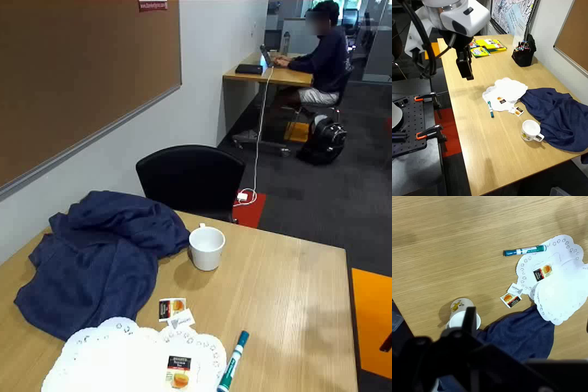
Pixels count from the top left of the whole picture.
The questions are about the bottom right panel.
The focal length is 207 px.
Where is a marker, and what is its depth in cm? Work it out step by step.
Position in the image: (525, 250)
Opposite edges: (502, 254), (546, 247)
Size in pixels = √((546 − 502)² + (254 − 247)²) = 45 px
True size ≈ 13.6 cm
Distance from the camera = focal length × true size / size in pixels = 207 × 13.6 / 45 = 62.6 cm
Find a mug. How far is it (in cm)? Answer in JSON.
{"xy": [460, 305], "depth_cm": 61.3}
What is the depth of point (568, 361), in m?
0.098
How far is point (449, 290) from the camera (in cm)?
64.4
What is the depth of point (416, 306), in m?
0.645
